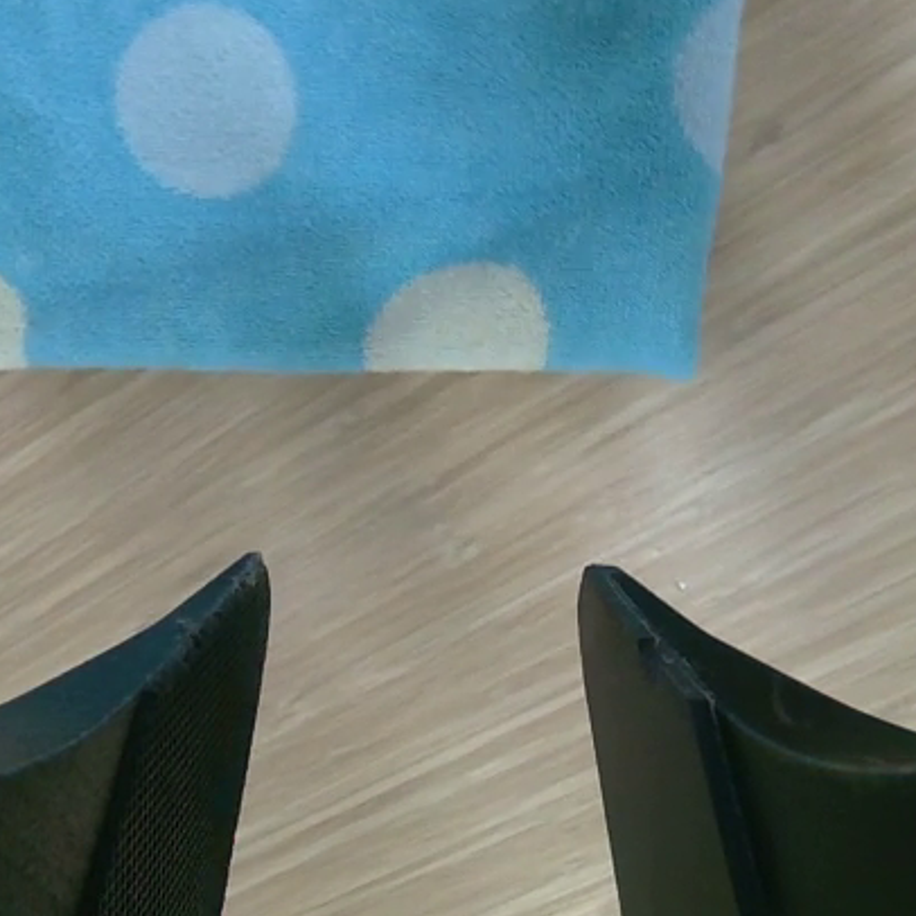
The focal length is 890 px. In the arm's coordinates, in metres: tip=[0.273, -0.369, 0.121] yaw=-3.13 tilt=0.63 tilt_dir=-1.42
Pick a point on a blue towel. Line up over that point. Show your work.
Blue towel: at (46, 147)
Spot straight below the gripper: (473, 445)
Error right in the picture ≈ -0.109 m
Error up in the picture ≈ 0.080 m
Picture right, in the arm's axes = (cos(yaw), sin(yaw)) = (cos(-3.13), sin(-3.13)) = (-1.000, -0.012)
Picture up, in the arm's axes = (-sin(yaw), cos(yaw)) = (0.012, -1.000)
Move = error right × picture right + error up × picture up = -0.109 × (-1.000, -0.012) + 0.080 × (0.012, -1.000) = (0.110, -0.079) m
Target = tip + move = (0.273, -0.369) + (0.110, -0.079) = (0.383, -0.448) m
Length of the move = √(0.110² + (-0.079)²) = 0.135 m
Lined up to begin with (within 0.02 m)? 0.135 ≥ 0.02, so no
